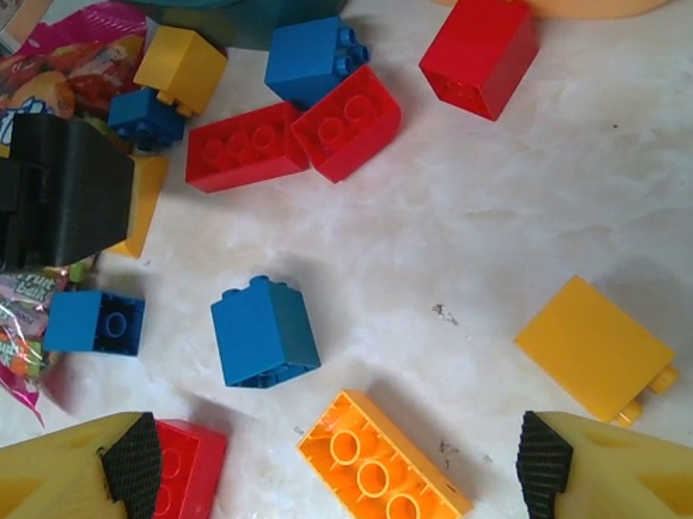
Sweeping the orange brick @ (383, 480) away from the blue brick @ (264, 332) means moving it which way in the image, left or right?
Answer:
Right.
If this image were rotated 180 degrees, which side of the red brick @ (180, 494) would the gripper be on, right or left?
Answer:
Left.
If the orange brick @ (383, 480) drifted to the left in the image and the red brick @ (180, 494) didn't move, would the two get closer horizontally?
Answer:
Yes.
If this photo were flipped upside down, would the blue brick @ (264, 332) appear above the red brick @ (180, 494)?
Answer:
No.
